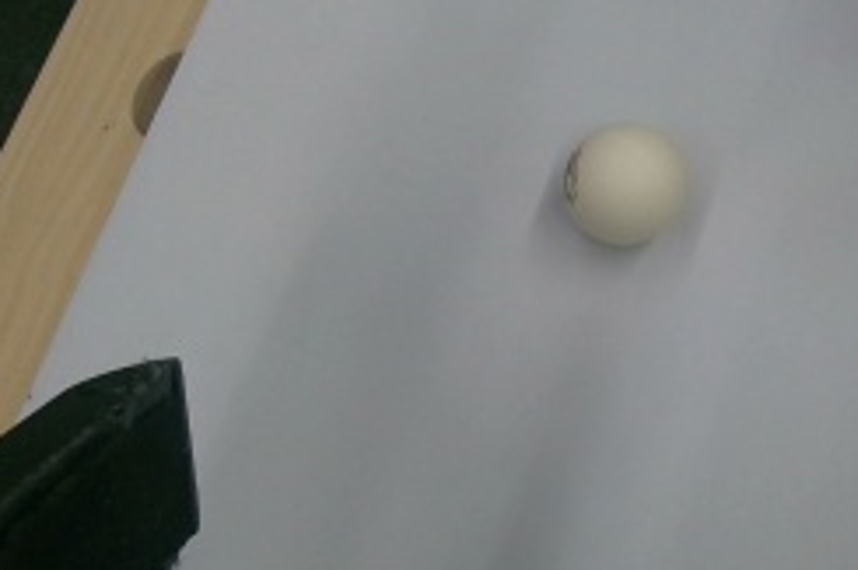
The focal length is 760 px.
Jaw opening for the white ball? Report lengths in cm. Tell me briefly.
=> Edge to edge, the white ball spans 3.8 cm.
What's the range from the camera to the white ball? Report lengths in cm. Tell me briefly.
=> Measured from the camera, the white ball is 23.9 cm away.
